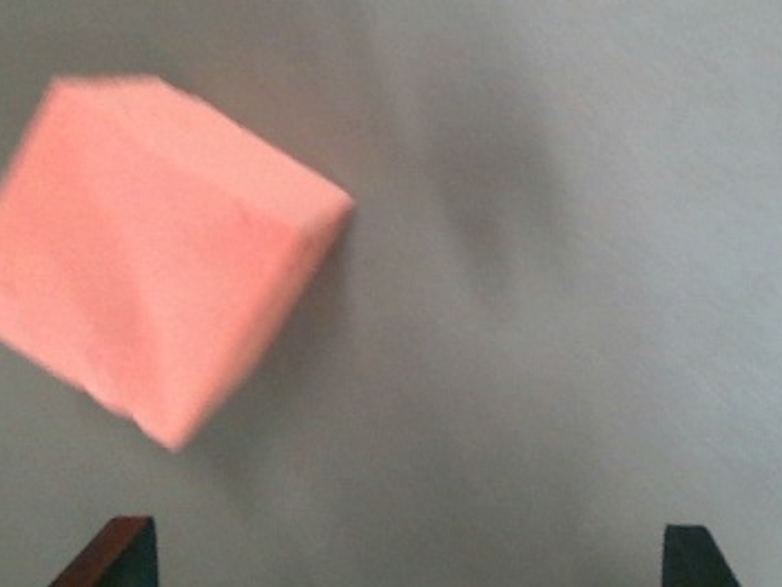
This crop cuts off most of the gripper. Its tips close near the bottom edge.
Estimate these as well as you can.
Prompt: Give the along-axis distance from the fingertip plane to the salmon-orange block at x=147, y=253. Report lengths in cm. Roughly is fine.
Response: That'd be 3 centimeters.

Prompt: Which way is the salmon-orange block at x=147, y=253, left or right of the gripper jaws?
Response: Pretty sure it's left.

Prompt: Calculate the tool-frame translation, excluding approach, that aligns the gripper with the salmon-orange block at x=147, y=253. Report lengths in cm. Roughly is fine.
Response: Shift 6 centimeters to the left and 6 centimeters up.

